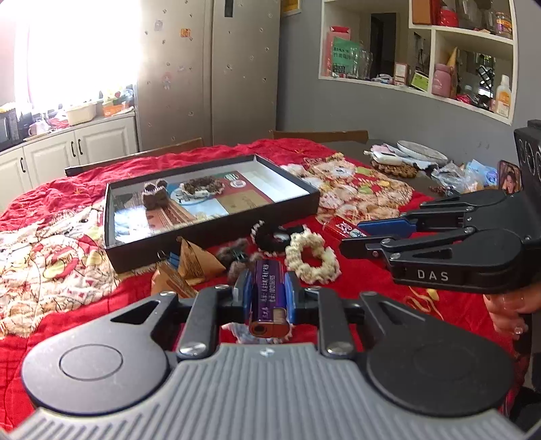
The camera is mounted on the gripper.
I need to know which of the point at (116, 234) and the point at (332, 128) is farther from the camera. The point at (332, 128)
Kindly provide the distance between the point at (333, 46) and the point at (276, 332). 146 cm
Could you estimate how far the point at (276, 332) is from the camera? 11 cm
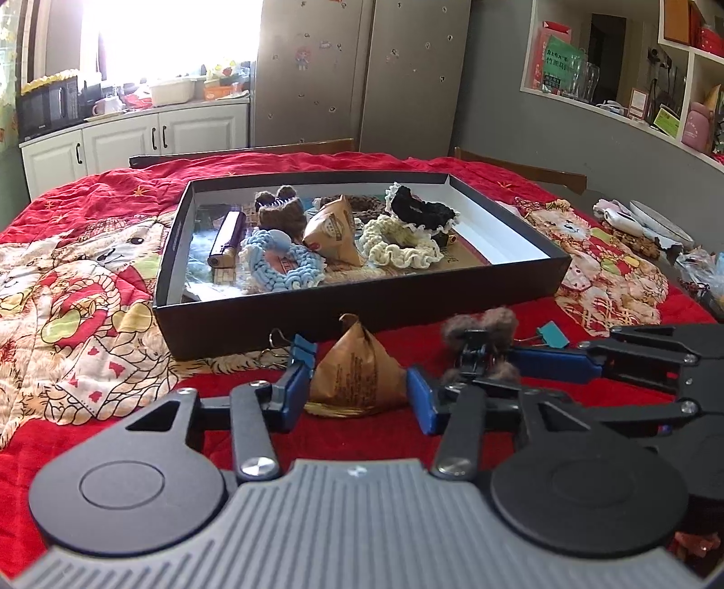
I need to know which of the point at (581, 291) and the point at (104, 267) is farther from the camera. The point at (581, 291)
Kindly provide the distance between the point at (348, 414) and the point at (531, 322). 17 cm
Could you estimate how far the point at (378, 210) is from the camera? 33 cm
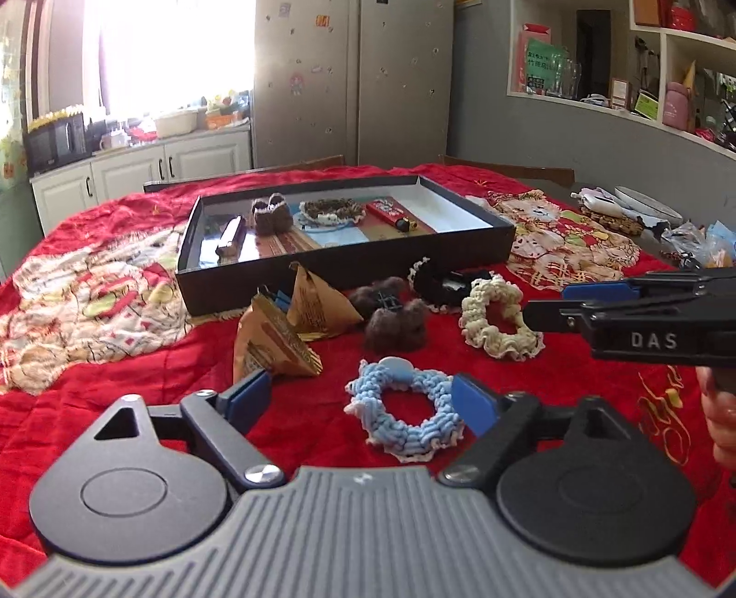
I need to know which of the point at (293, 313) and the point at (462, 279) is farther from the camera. The point at (462, 279)
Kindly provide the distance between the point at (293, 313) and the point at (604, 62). 284 cm
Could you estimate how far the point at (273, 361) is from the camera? 19 cm
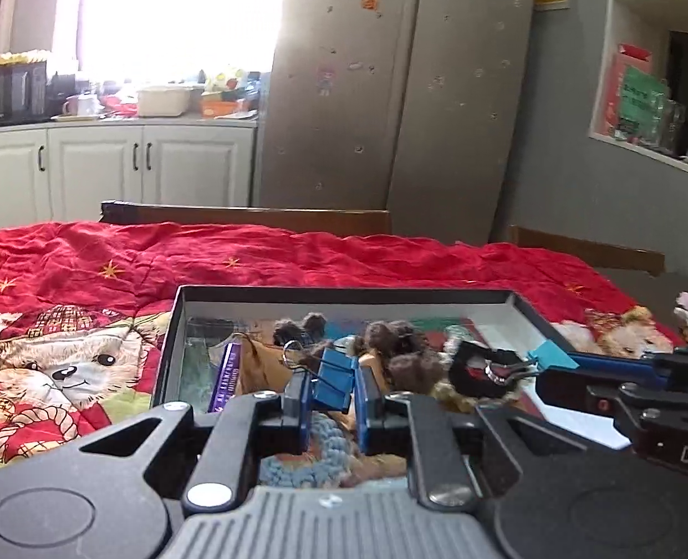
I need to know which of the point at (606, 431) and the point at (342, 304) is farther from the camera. The point at (342, 304)
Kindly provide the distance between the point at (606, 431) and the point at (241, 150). 158 cm
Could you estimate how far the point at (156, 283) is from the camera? 38 cm
